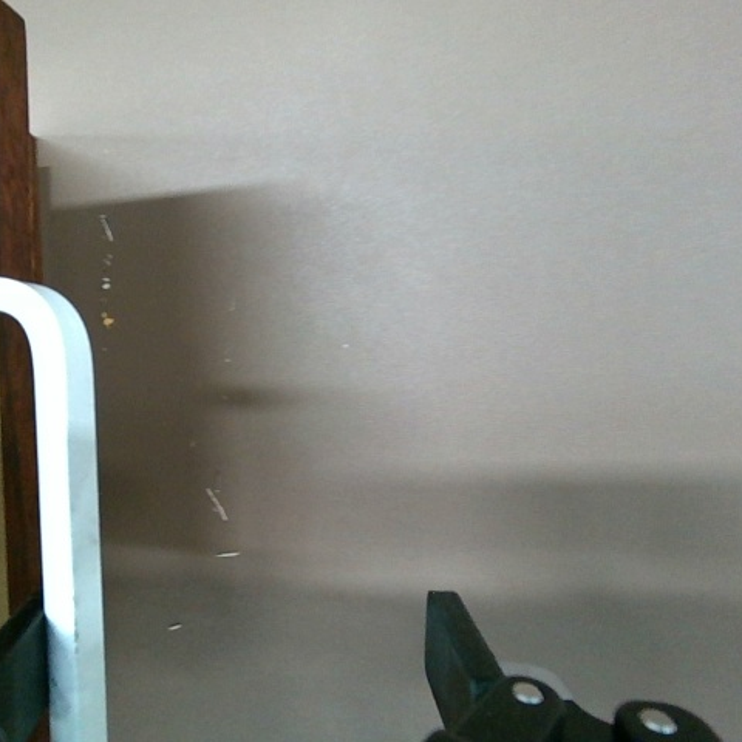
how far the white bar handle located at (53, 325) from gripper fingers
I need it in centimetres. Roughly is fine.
I'd put it at 9 centimetres.

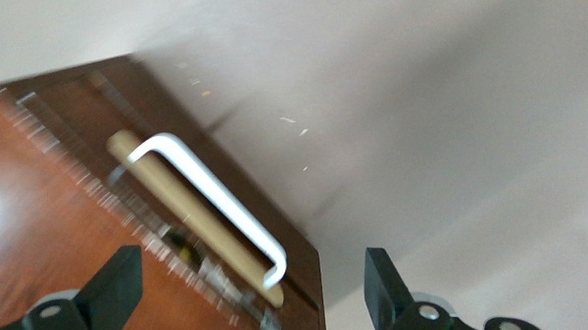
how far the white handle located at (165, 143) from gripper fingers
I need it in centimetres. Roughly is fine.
I'd put it at 16 centimetres.

